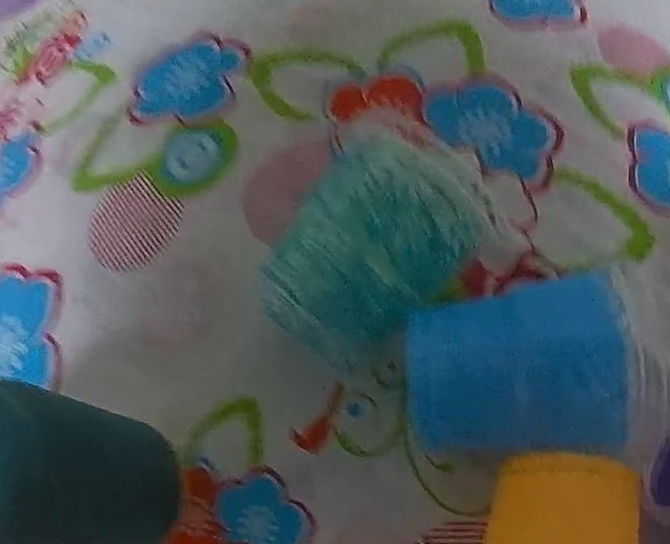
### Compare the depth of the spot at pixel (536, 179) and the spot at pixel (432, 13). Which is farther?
the spot at pixel (432, 13)

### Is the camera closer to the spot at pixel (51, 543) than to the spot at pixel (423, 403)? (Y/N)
Y

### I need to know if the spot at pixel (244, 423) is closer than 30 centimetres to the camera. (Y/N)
Y

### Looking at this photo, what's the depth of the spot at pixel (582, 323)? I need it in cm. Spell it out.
fifteen centimetres

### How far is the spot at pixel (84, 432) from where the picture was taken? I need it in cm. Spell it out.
fifteen centimetres

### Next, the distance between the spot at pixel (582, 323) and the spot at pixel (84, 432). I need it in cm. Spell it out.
fifteen centimetres

